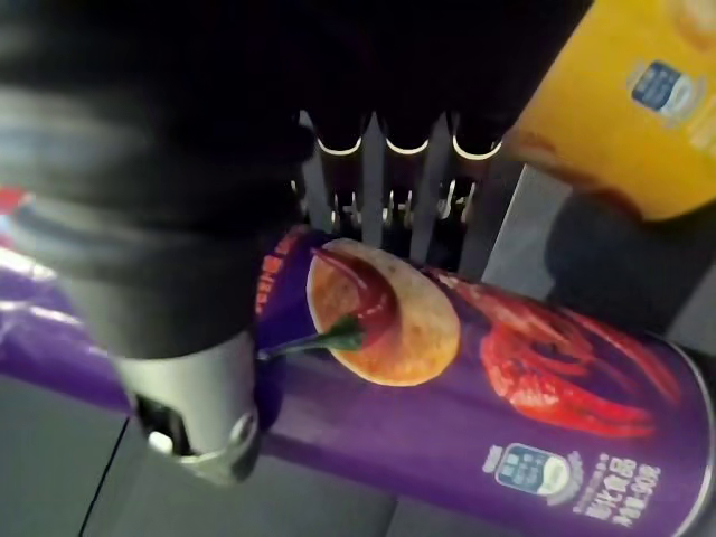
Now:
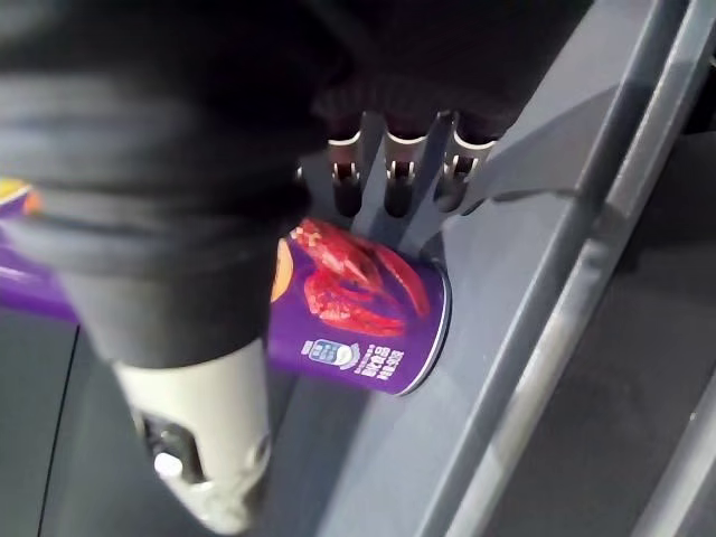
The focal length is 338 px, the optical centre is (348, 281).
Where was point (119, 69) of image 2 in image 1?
on the gripper
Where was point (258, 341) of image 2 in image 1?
on the gripper
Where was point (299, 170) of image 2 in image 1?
on the gripper
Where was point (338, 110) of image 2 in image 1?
on the gripper
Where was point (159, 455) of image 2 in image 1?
on the gripper
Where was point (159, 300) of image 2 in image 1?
on the gripper
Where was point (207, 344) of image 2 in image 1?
on the gripper
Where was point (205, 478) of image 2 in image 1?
on the gripper
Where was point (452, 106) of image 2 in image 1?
on the gripper
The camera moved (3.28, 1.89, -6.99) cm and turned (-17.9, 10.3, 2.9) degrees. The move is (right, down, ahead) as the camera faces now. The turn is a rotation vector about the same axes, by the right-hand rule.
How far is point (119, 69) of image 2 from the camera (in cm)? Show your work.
Same point in image 1: it moves with the camera, so can't triangulate
Estimated depth ≈ 3.9 cm
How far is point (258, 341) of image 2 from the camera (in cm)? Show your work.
Same point in image 1: it moves with the camera, so can't triangulate
Estimated depth ≈ 7.6 cm
